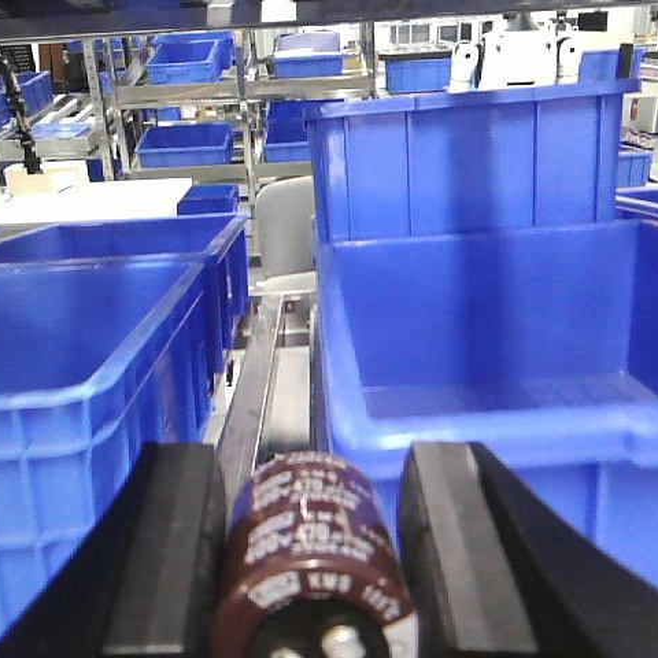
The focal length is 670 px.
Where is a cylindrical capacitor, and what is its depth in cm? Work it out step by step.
Location: (315, 529)
Opposite edges: (226, 553), (395, 553)
Apparent size = 395 − 226 = 169 px
Physical size ≈ 2.6 cm
Depth = focal length × physical size ÷ apparent size = 670 × 2.6 ÷ 169 = 10.3 cm
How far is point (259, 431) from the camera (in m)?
0.671
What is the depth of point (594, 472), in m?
0.293
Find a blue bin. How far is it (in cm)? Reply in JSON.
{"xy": [488, 317], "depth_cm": 69.8}
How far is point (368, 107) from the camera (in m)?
0.678
